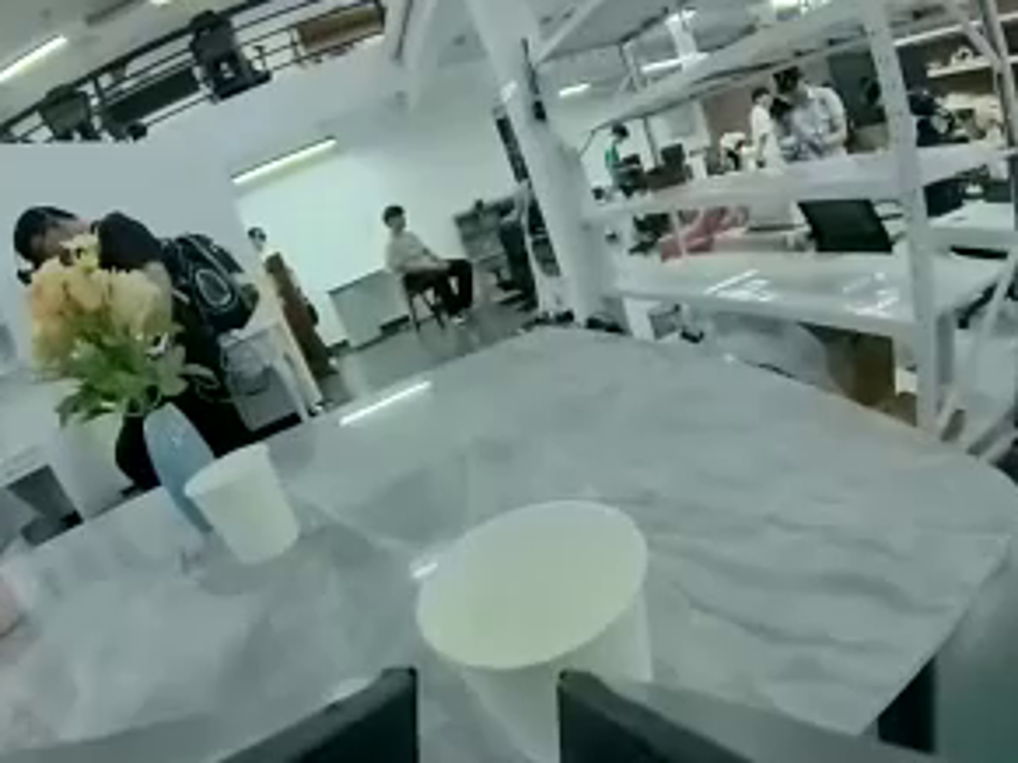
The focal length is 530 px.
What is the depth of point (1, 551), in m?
1.330
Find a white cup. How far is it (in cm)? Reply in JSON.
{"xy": [540, 600], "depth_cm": 14.6}
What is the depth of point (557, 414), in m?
0.443
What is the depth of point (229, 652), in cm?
28.9
